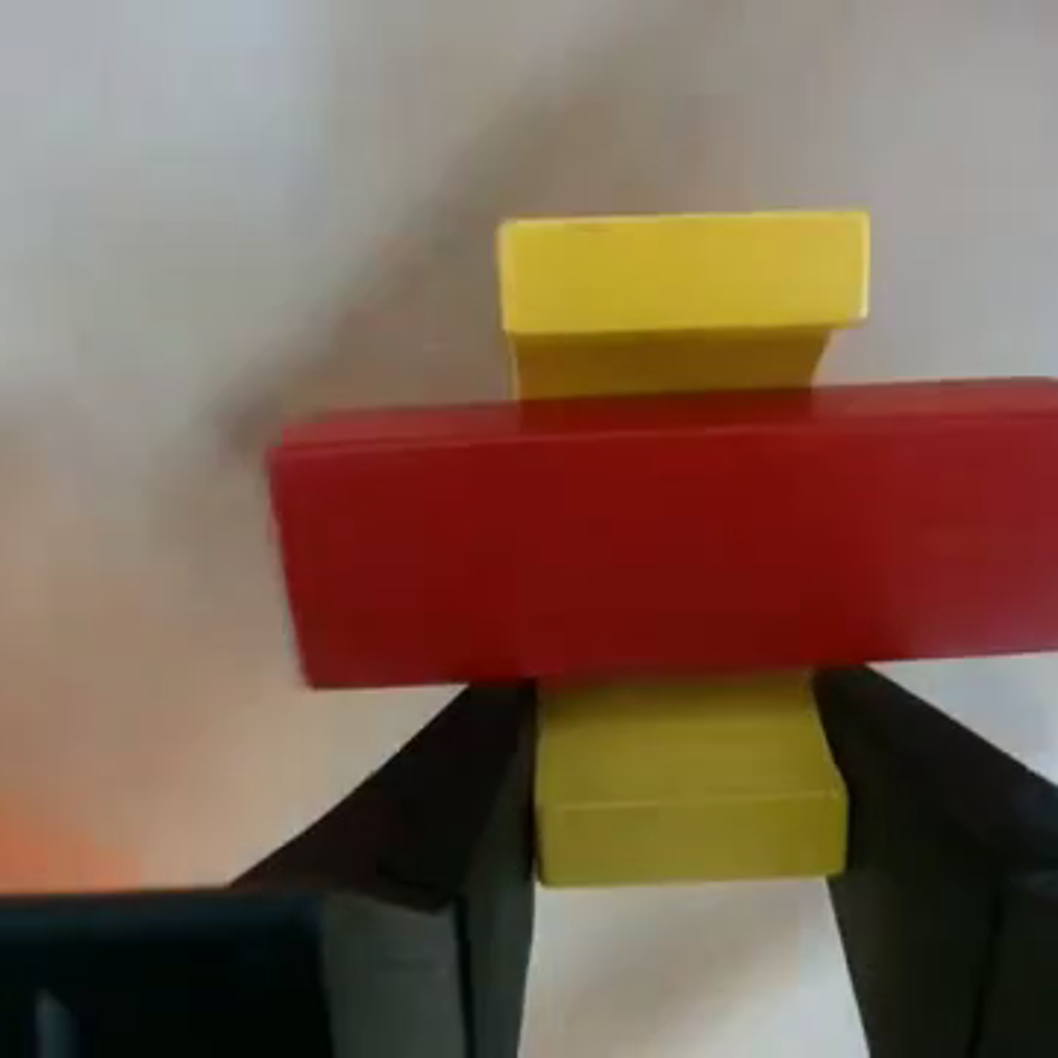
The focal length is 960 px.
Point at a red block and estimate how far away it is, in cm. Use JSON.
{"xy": [815, 527], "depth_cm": 8.8}
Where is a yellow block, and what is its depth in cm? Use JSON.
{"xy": [692, 789], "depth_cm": 8.9}
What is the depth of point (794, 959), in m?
0.160
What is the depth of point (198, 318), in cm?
10.7
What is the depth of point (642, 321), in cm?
8.5
